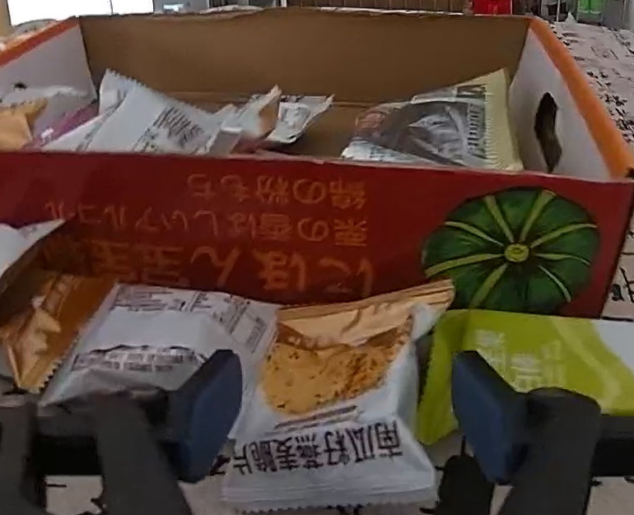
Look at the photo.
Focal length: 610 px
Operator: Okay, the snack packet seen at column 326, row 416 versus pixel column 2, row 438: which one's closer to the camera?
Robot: pixel column 2, row 438
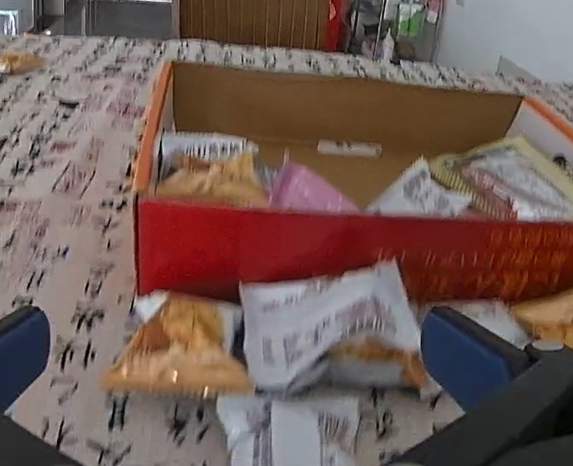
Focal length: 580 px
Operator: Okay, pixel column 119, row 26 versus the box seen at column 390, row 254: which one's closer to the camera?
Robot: box seen at column 390, row 254
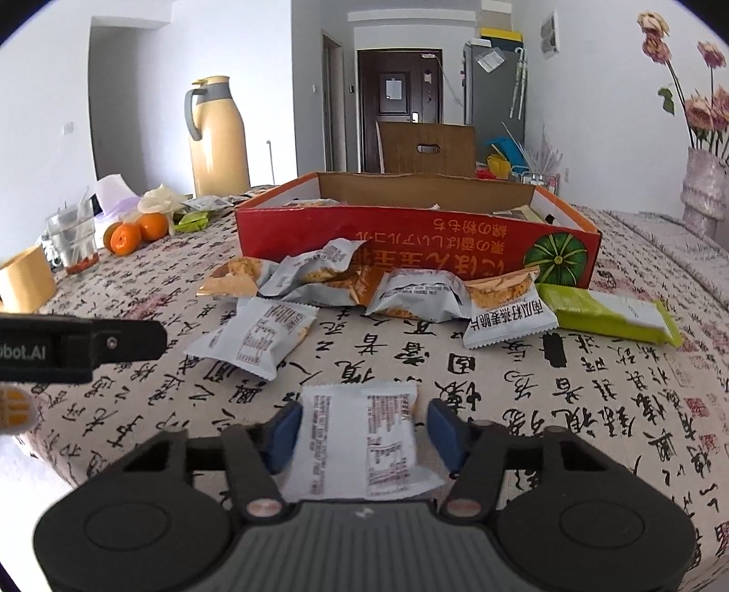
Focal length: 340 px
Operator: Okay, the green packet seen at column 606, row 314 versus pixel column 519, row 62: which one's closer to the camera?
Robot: green packet seen at column 606, row 314
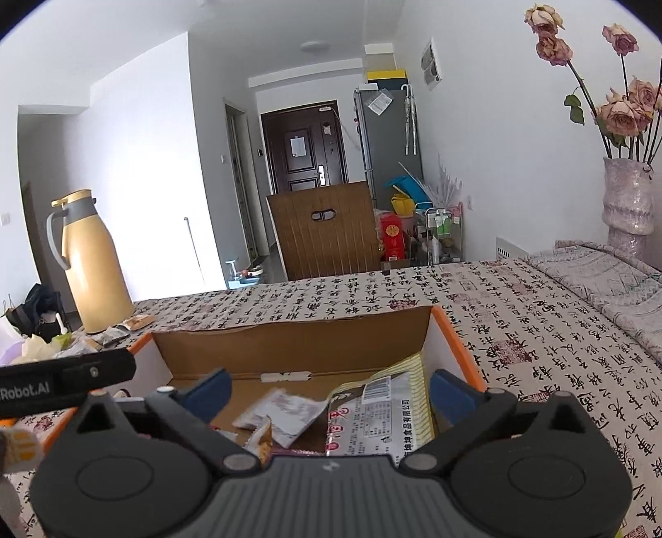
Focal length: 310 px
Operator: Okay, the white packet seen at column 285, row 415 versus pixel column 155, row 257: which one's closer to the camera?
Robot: white packet seen at column 285, row 415
